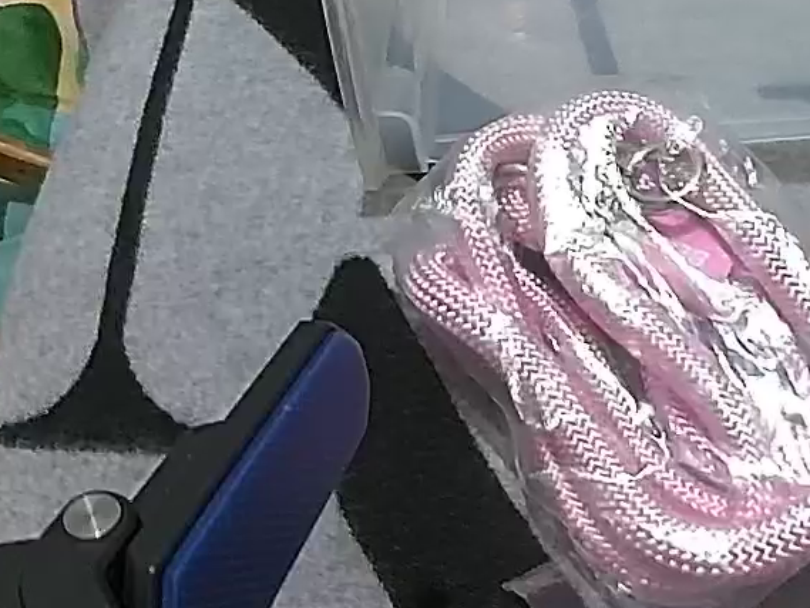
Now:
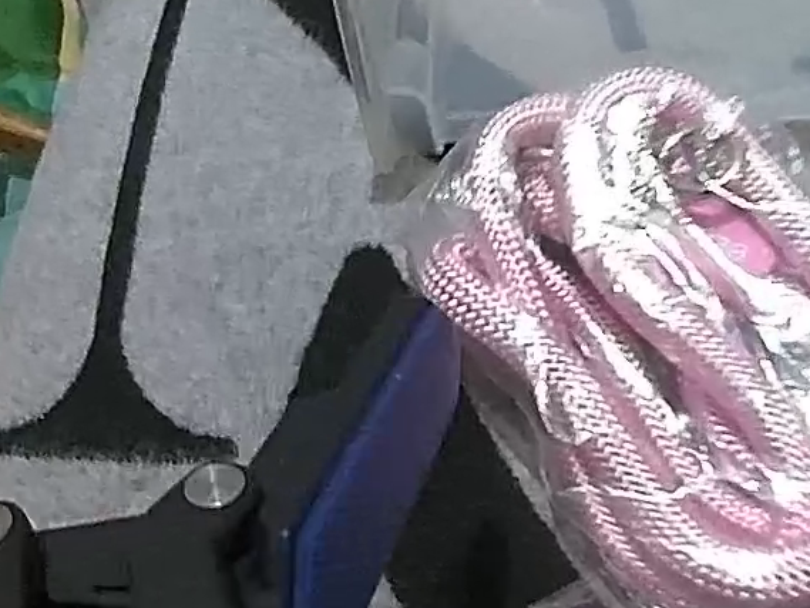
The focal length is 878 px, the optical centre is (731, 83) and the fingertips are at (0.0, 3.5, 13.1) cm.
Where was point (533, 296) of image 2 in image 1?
[508, 299]
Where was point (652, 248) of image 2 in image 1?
[618, 253]
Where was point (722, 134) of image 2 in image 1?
[683, 150]
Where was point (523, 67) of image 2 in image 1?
[506, 96]
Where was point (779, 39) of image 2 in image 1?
[746, 67]
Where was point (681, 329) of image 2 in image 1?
[644, 327]
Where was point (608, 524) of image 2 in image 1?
[576, 508]
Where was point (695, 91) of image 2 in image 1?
[659, 112]
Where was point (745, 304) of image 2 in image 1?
[704, 304]
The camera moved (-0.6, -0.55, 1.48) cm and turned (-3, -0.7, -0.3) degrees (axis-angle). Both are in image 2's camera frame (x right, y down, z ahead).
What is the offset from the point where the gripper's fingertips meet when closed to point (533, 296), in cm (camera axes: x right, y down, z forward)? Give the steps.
Match in image 1: (508, 299)
Lens distortion: small
Corrected for the turn = (508, 299) rotated by (3, 0.7, 0.3) degrees = (521, 249)
Shift in y = 249 - 296 = -47 px
Pixels from centre = 249 - 83 = 166 px
Depth = (focal length × move down - pixels from centre × move ahead) / shift = (878 × (-0.55) - 166 × 1.48) / (-47) = (-482.9 - 245.68) / (-47) = -728.58 / (-47) = 15.5 cm
Right of the camera ≈ -3.6 cm
Down from the camera ≈ 3.9 cm
Offset = (right, down, depth) - fingertips = (-3.6, 3.9, 15.5) - (0.0, 3.5, 13.1) = (-3.6, 0.4, 2.4) cm
Would the fingertips close on that exact spot? no
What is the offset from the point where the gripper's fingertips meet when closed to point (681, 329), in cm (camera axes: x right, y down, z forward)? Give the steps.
Match in image 1: (644, 327)
Lens distortion: small
Corrected for the turn = (644, 327) rotated by (3, 0.7, 0.3) degrees = (655, 277)
Shift in y = 277 - 329 = -52 px
Pixels from centre = 277 - 83 = 194 px
Depth = (focal length × move down - pixels from centre × move ahead) / shift = (878 × (-0.55) - 194 × 1.48) / (-52) = (-482.9 - 287.12) / (-52) = -770.02 / (-52) = 14.8 cm
Right of the camera ≈ -0.9 cm
Down from the camera ≈ 4.3 cm
Offset = (right, down, depth) - fingertips = (-0.9, 4.3, 14.8) - (0.0, 3.5, 13.1) = (-0.9, 0.8, 1.7) cm
Would the fingertips close on that exact spot? maybe
